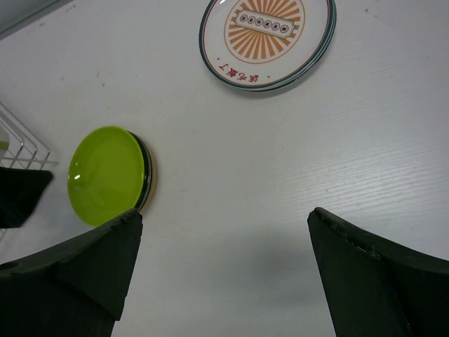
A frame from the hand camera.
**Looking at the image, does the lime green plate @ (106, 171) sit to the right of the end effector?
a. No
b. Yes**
a. No

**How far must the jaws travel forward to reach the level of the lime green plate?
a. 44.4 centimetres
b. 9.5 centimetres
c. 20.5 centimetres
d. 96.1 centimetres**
c. 20.5 centimetres

